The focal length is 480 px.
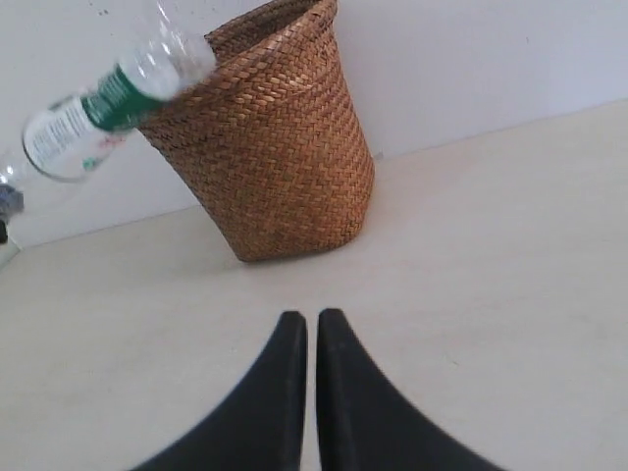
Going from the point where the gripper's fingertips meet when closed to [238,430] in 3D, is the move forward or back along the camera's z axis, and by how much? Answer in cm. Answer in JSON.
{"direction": "back", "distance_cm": 5.2}

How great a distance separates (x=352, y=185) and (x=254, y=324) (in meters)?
0.180

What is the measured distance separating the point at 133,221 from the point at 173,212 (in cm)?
9.7

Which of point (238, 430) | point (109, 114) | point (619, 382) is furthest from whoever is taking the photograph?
point (109, 114)

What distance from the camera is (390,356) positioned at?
0.385m

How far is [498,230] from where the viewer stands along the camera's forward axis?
1.504 ft

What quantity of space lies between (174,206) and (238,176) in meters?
0.428

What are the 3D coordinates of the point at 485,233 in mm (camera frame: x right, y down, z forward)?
(165, 17, 464)

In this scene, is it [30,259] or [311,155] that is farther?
[30,259]

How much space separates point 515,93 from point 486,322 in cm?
32.8

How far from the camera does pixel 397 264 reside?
478mm

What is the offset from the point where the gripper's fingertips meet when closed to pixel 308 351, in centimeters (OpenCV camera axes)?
(0.0, -0.4, -1.9)

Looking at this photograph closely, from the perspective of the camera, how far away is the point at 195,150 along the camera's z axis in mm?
467

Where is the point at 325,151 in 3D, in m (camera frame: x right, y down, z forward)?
(0.013, -0.064, 0.487)

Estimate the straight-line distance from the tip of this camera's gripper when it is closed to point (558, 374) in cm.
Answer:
26.1

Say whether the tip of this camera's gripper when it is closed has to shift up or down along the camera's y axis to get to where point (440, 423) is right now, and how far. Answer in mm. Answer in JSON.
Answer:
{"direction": "down", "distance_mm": 105}

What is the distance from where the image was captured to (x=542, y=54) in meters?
0.549

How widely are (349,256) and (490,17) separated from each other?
0.306 meters

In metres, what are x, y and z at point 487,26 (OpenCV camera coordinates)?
(0.194, -0.211, 0.544)

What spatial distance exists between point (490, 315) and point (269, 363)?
0.328 m

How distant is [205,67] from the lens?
1.296 feet

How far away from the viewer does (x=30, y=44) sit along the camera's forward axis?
716mm

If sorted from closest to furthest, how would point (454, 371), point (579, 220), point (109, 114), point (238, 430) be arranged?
point (238, 430) → point (454, 371) → point (109, 114) → point (579, 220)

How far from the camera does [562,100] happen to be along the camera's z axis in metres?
0.575

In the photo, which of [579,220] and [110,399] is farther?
[110,399]

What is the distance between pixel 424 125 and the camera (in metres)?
0.635

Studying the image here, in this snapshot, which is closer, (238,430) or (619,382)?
(238,430)
